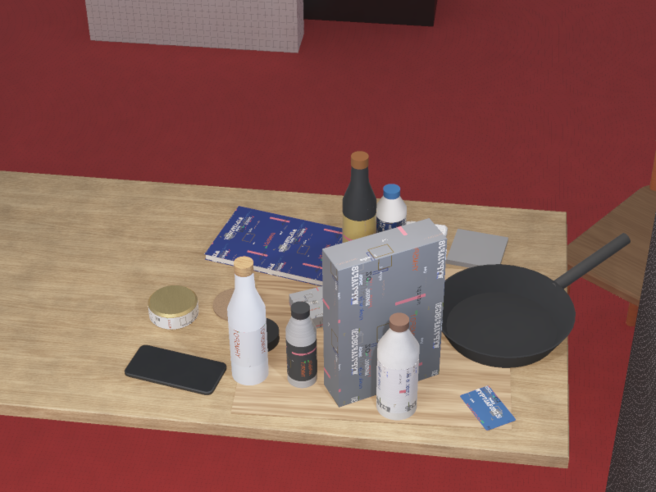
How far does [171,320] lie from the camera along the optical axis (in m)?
2.215

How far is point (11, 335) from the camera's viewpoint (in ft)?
7.302

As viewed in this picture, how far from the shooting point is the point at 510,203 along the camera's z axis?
13.370 feet

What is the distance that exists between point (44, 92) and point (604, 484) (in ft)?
8.129

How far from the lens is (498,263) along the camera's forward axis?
7.703 feet

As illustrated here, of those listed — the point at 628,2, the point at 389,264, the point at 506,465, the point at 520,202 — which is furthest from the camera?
the point at 628,2

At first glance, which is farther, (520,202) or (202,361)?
(520,202)

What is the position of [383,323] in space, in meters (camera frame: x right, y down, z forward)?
(0.085, 0.119, 2.012)

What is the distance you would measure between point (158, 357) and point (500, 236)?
67.5cm

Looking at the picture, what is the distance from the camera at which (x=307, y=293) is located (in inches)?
89.10

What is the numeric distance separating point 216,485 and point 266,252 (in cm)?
99.8

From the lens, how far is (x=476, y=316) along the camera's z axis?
224.5 centimetres

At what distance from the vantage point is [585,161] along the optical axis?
4.252m

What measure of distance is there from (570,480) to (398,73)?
1958 mm

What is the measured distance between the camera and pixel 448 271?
234.6 cm

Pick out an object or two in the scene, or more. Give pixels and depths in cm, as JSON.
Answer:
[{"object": "bottle", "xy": [247, 327], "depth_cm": 204.5}, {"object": "pan", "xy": [512, 310], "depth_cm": 225.6}]

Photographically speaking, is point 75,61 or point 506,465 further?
point 75,61

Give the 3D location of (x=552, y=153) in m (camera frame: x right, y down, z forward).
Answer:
(0.734, -0.302, 4.291)
